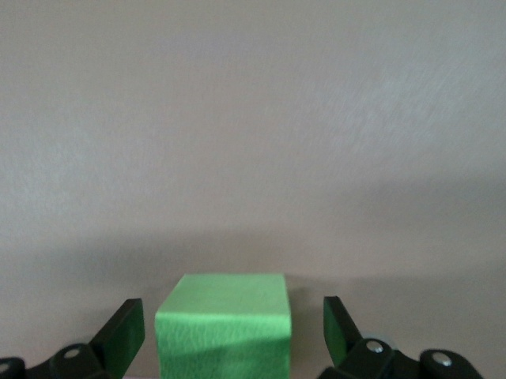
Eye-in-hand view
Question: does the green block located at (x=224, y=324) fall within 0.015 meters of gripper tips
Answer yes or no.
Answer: No.

